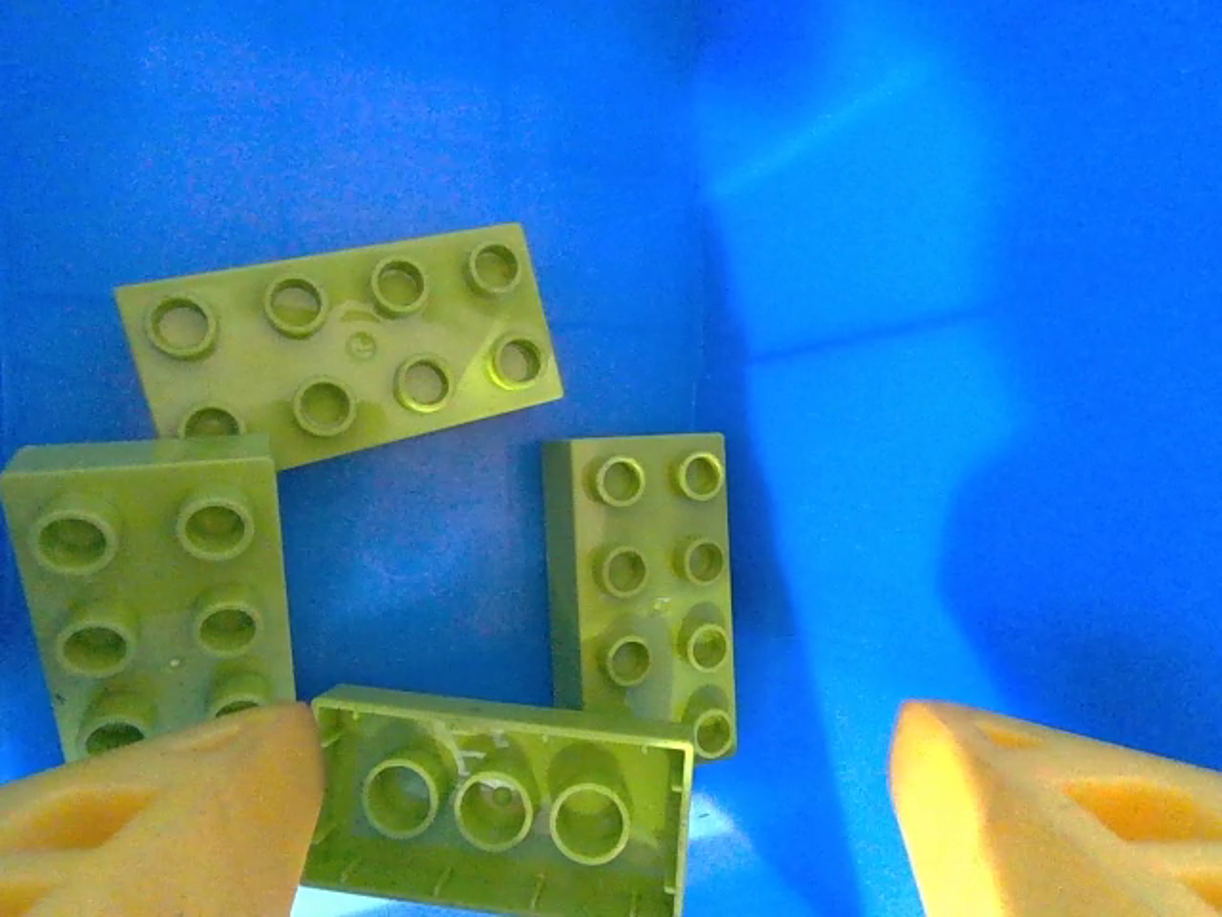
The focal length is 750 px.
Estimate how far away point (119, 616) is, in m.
0.094
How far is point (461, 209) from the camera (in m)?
0.137
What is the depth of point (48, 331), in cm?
11.4
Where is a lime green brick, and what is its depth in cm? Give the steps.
Position in the image: (340, 352)
Opposite edges: (143, 387), (544, 321)
Apparent span = sqrt((544 - 143)**2 + (387 - 321)**2) = 406 px
Real span ~ 6.2 cm
Distance from the camera = focal length * real span / apparent span = 750 * 6.2 / 406 = 11.5 cm
